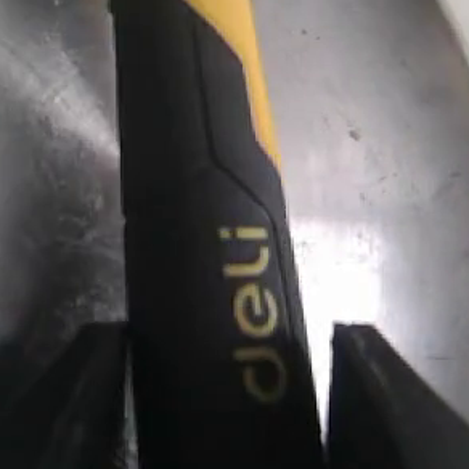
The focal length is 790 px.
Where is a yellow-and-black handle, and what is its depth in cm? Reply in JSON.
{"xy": [227, 421], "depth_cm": 10.3}
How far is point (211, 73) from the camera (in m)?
0.121
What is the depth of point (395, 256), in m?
0.185
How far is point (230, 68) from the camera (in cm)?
12.3
